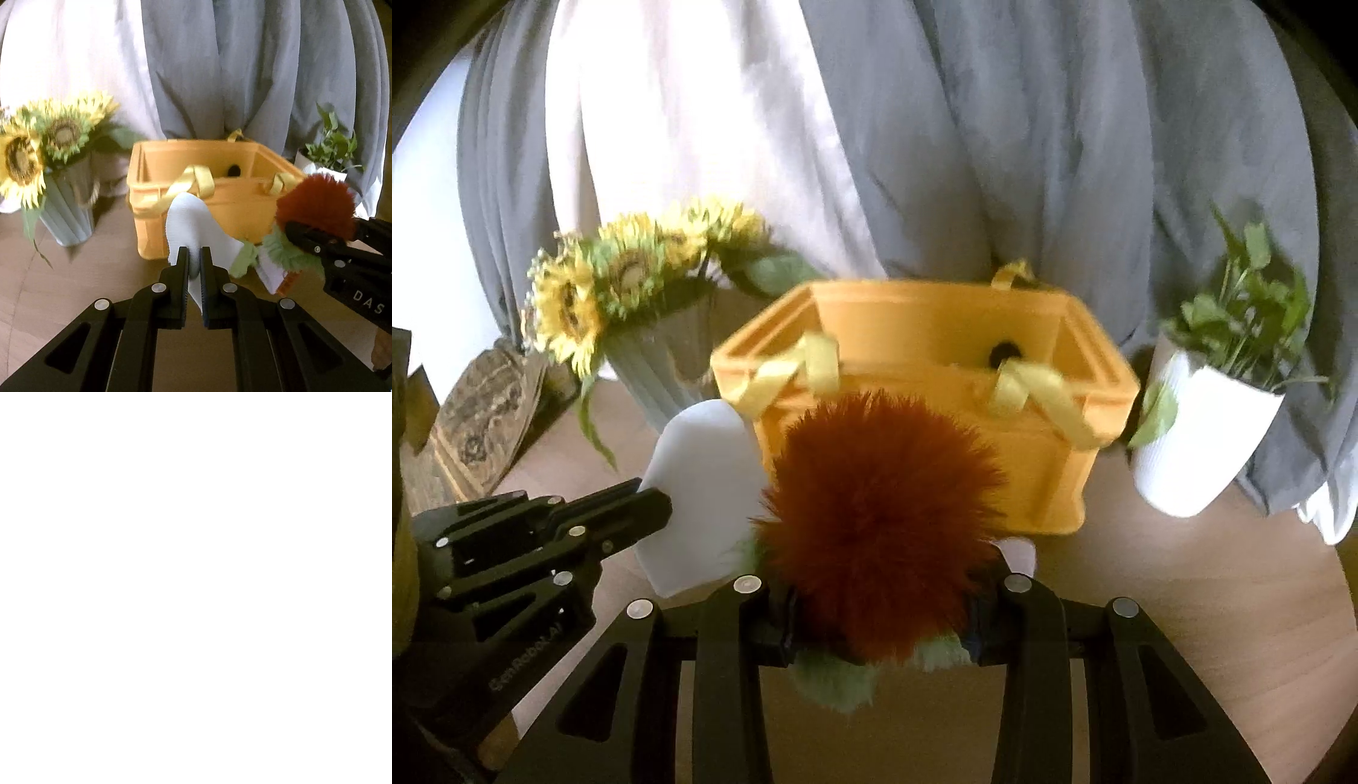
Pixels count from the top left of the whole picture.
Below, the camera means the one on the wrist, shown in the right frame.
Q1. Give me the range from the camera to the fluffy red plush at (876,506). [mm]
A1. 75 millimeters

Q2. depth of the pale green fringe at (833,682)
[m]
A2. 0.073 meters

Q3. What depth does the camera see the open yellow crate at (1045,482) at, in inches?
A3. 10.0 inches

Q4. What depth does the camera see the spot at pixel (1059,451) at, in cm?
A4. 23.0 centimeters

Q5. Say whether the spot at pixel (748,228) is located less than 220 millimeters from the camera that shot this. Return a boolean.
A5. false

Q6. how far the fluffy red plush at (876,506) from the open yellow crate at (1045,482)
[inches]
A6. 8.6 inches

